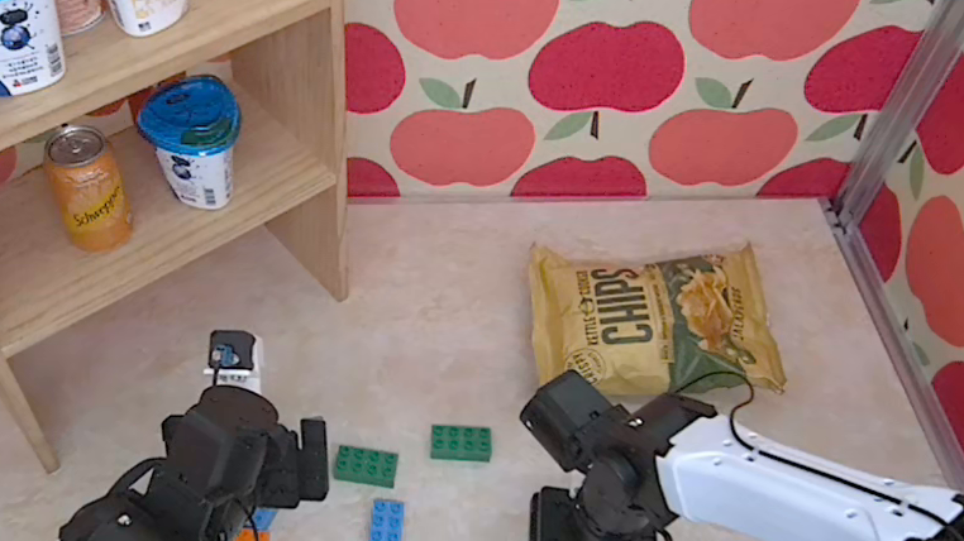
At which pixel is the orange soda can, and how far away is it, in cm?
(96, 211), 84.8 cm
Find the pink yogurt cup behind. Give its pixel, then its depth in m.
(80, 1), 0.748 m
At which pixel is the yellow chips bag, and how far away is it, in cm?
(643, 328), 100.8 cm
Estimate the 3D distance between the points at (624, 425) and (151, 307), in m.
0.642
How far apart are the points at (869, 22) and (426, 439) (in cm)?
70.9
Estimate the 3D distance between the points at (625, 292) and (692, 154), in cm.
29.5
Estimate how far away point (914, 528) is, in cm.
49.1
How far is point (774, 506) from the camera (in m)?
0.563
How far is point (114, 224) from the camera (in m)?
0.866
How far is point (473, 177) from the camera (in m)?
1.258
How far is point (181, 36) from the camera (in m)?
0.764
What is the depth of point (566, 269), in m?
1.099
